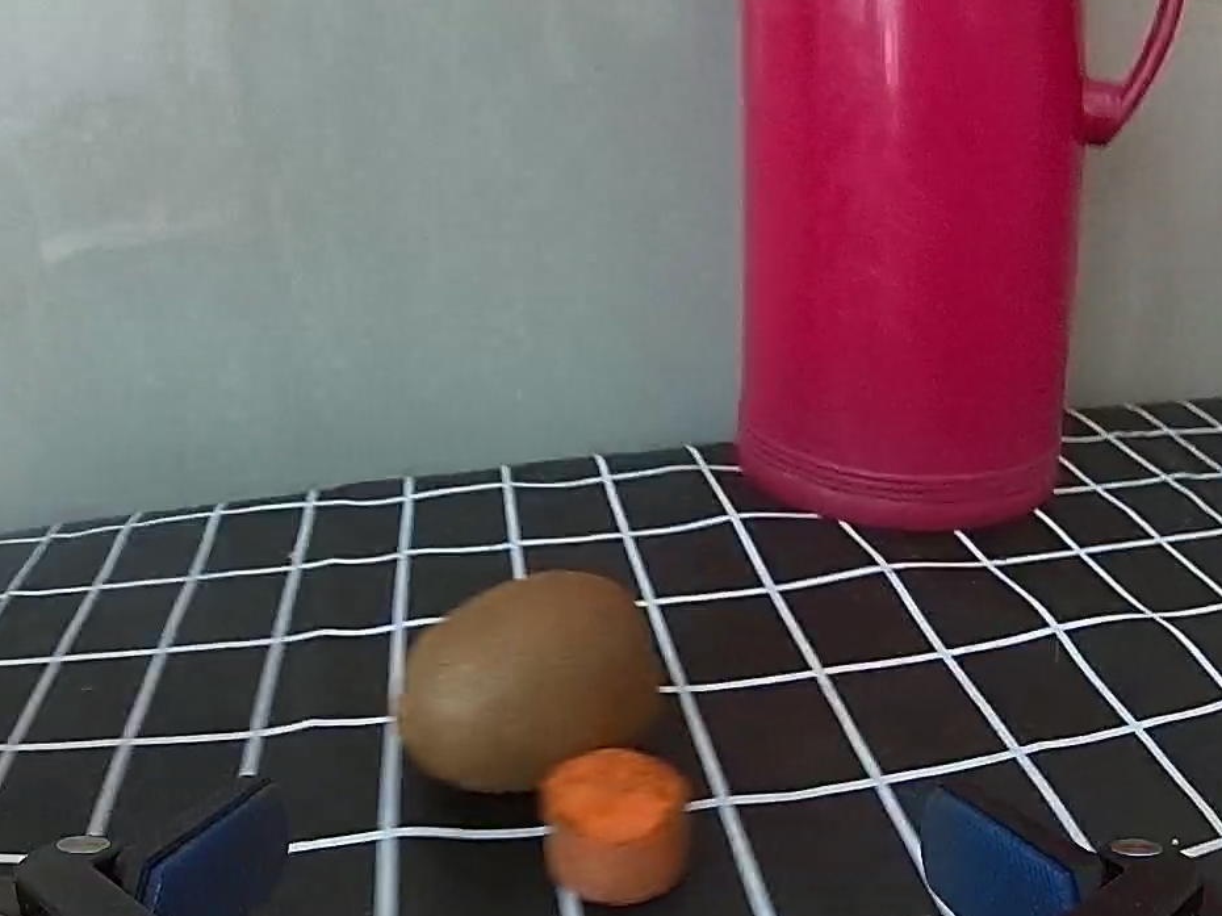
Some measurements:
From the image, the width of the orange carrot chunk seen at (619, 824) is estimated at one inch.
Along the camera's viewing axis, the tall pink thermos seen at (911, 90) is eleven inches out.
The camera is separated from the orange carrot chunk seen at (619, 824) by eight inches.
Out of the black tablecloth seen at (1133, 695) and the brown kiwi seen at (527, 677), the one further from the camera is the black tablecloth.
